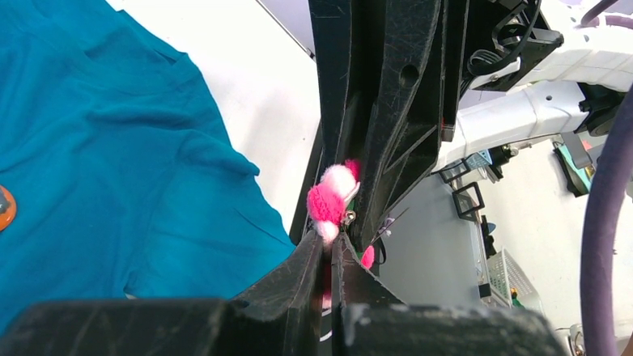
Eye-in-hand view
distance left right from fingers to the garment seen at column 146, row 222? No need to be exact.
left by 16 centimeters
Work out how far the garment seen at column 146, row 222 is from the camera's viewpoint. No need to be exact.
roughly 30 centimeters
